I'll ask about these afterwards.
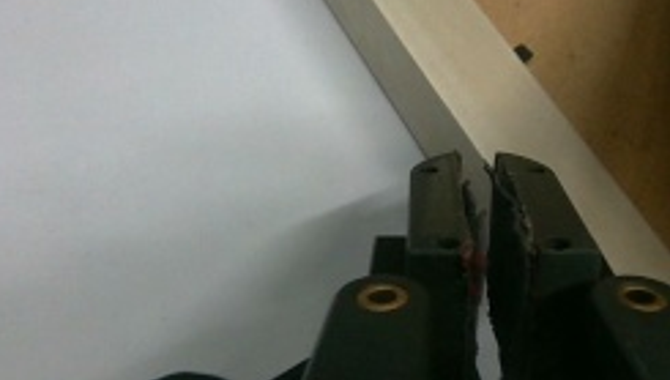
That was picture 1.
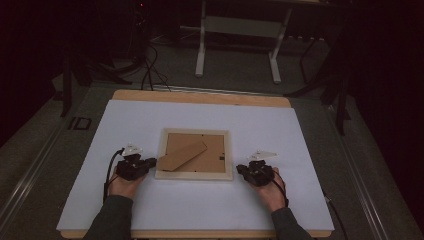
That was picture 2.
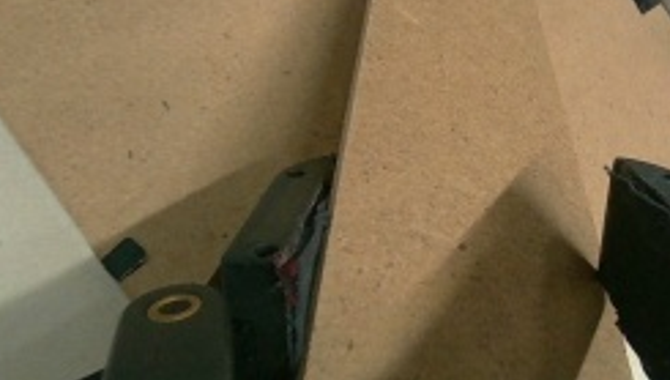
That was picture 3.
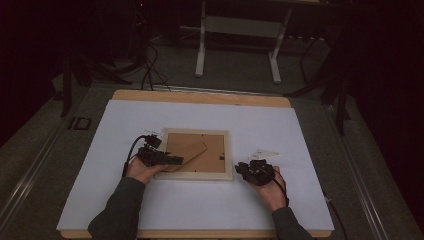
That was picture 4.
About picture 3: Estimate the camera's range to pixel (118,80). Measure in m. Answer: about 0.100 m
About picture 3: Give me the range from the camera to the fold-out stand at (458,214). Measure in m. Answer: about 0.092 m
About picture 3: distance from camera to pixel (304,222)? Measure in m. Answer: about 0.083 m
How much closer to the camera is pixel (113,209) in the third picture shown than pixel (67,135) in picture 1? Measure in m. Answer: 0.036 m
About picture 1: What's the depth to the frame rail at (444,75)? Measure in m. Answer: about 0.114 m
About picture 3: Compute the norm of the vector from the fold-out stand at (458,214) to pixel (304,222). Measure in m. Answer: about 0.025 m
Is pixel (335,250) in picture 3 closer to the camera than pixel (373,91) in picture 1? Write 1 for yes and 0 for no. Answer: 1
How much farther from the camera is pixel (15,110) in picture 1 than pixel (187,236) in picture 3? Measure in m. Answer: 0.036 m
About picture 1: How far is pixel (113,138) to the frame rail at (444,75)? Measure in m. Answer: about 0.069 m
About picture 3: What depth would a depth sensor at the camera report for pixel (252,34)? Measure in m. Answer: about 0.117 m
